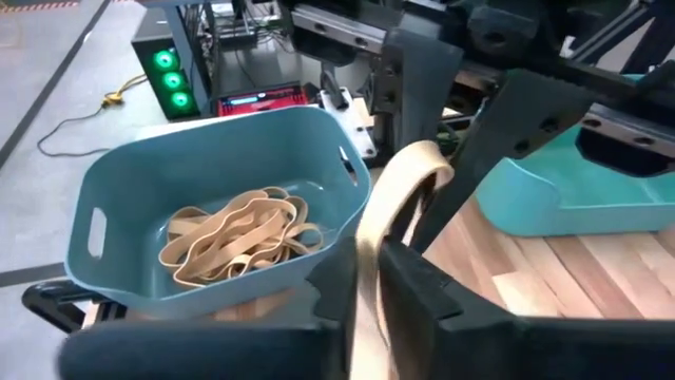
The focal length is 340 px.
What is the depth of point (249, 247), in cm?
36.6
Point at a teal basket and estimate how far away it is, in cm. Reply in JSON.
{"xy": [275, 148], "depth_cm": 44.1}
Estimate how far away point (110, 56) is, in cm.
264.3
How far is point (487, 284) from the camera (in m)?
0.384
